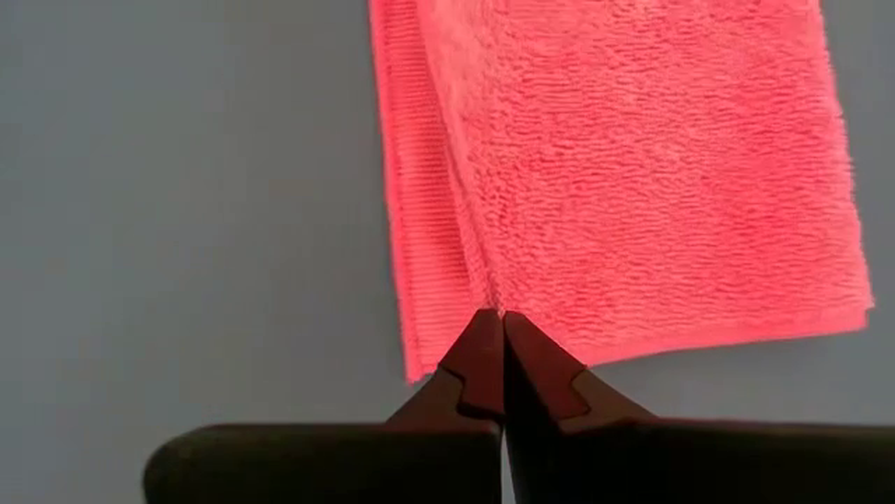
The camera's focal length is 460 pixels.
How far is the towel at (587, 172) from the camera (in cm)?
17.2
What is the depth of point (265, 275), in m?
0.17
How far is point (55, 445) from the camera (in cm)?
15.6
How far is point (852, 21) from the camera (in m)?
0.19
